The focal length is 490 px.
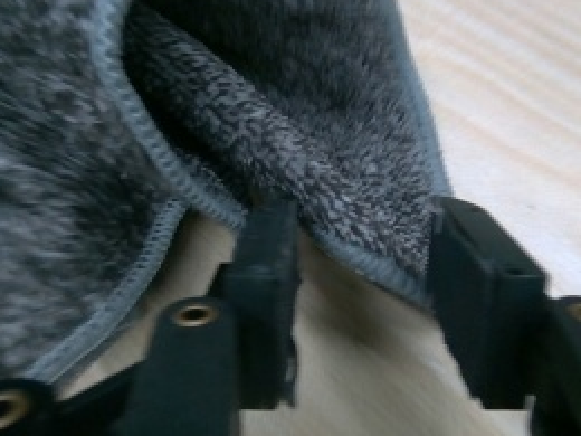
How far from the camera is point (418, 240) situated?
0.317 feet

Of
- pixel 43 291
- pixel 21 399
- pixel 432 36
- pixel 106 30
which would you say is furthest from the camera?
pixel 432 36

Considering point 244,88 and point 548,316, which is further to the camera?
point 244,88

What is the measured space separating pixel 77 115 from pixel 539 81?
0.123 metres

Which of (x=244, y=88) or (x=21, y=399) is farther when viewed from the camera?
(x=244, y=88)

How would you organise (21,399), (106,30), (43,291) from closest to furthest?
(21,399), (106,30), (43,291)

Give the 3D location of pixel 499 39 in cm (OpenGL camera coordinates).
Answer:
(6.3, 5.4, -14.2)

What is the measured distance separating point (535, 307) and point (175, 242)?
0.083m

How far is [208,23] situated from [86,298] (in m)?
0.079

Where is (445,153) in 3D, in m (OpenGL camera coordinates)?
(0.042, 0.018, -0.129)

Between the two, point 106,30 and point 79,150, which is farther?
point 79,150

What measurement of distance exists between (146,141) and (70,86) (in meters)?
0.021

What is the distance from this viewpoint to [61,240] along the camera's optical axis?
0.369 feet

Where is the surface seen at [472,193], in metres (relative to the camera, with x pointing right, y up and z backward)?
(0.048, 0.006, -0.125)

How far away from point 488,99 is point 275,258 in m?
0.094

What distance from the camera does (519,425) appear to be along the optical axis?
10.5 centimetres

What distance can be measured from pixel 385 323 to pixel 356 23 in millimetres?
72

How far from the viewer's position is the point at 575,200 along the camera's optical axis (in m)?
0.122

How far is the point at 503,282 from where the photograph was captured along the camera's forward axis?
66 millimetres

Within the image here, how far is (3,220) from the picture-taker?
116 millimetres

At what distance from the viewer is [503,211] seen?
122mm

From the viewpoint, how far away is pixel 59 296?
0.107m

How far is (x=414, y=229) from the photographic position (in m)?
0.098
